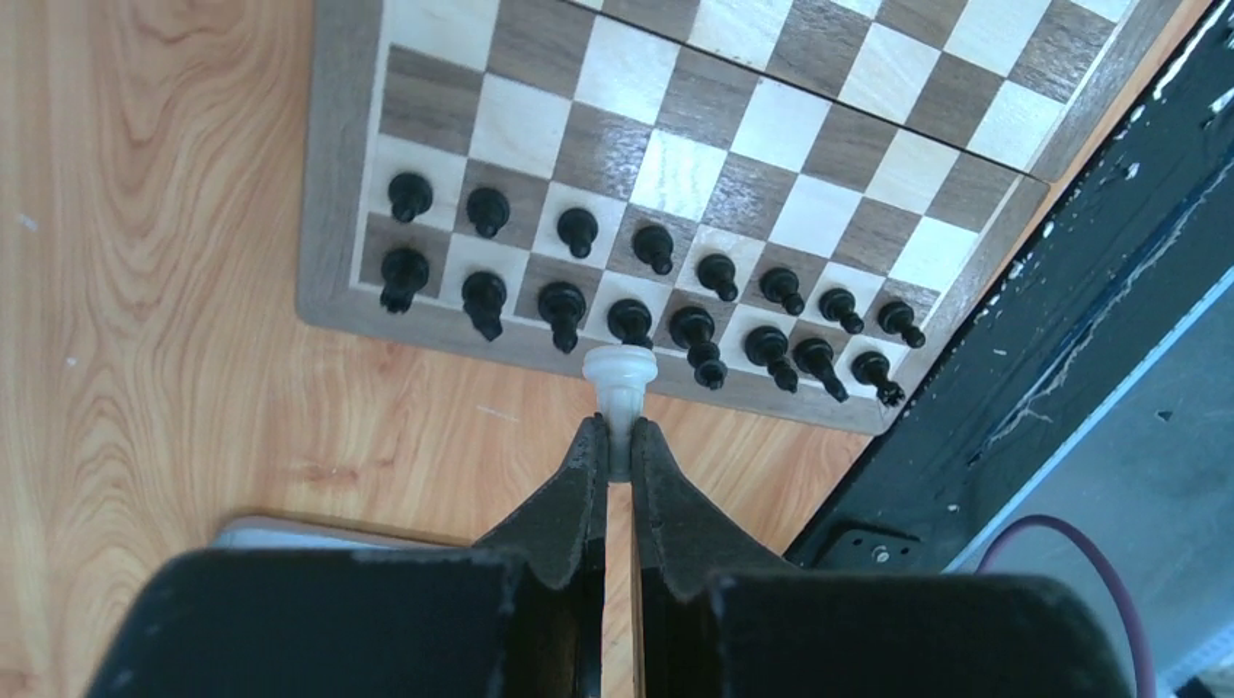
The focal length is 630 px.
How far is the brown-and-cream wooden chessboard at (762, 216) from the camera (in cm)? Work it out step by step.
Actual span ≈ 29.6 cm
Opposite edges: (304, 216), (1031, 216)
Apparent span = 1031 - 304 = 727 px
Distance = focal length × actual span / apparent span = 630 × 29.6 / 727 = 25.7 cm
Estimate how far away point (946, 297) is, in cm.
29.0
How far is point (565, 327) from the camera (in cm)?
24.6
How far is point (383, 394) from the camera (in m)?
0.305
